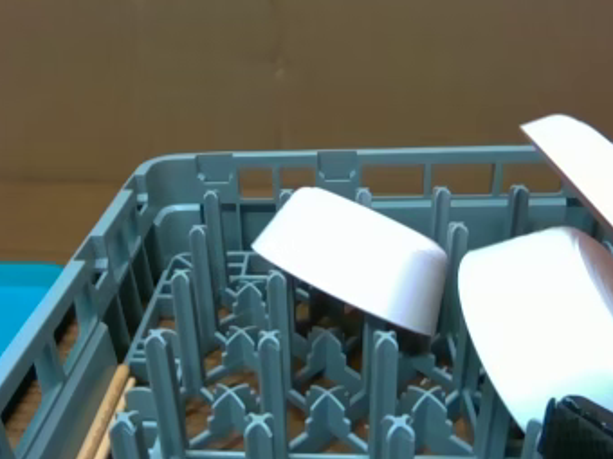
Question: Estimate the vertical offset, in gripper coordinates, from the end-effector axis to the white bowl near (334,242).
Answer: Go 71 mm down.

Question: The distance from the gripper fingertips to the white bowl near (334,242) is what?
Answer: Close to 218 mm.

